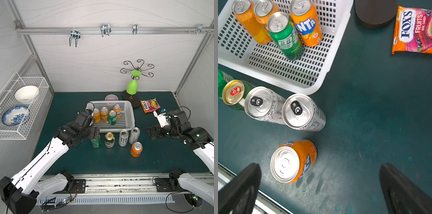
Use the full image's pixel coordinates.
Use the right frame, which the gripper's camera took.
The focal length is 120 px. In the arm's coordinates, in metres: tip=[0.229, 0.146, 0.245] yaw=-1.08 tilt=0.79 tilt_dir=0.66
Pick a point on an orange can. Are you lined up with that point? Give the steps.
Orange can: pixel (289, 162)
Going straight down, the gripper lands at: (332, 152)
Offset right in the image ≈ -0.068 m
Offset up in the image ≈ -0.011 m
Image right, in the arm's axes = (cos(yaw), sin(yaw)) = (cos(-1.08), sin(-1.08)) = (0.471, -0.882)
Image up, in the arm's axes = (-sin(yaw), cos(yaw)) = (0.882, 0.471)
Move = offset right * image right + offset up * image up = -0.068 * (0.471, -0.882) + (-0.011) * (0.882, 0.471) = (-0.042, 0.055) m
New position = tip + move = (0.229, 0.146) + (-0.042, 0.055) = (0.187, 0.201) m
Length of the move = sqrt((-0.042)^2 + 0.055^2) = 0.069 m
Lined up (within 0.02 m)? 0.069 >= 0.02, so no
